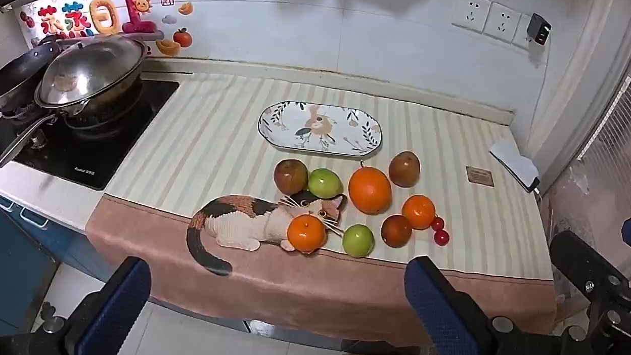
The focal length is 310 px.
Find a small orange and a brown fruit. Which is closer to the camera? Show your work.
Small orange: at (306, 229), depth ≈ 49.1 cm
Brown fruit: at (404, 168), depth ≈ 56.8 cm
Comparison: 49.1 < 56.8
Closer to the camera: small orange
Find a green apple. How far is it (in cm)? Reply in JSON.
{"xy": [359, 240], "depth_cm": 47.5}
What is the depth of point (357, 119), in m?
0.713
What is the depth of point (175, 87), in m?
0.840
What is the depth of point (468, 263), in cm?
47.7
